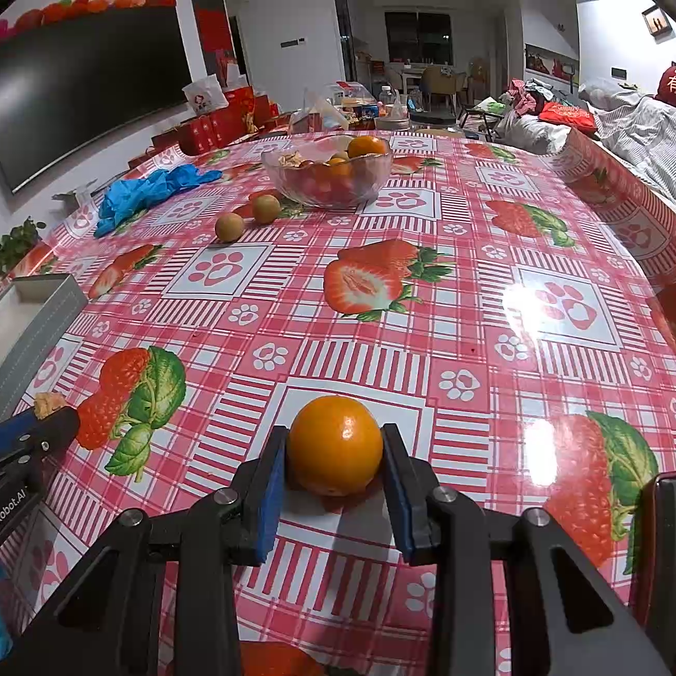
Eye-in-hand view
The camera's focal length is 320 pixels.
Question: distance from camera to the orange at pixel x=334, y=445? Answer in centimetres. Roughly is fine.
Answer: Measured from the camera, the orange at pixel x=334, y=445 is 10 cm away.

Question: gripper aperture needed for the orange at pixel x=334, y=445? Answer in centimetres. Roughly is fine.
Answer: The orange at pixel x=334, y=445 measures 3 cm across.

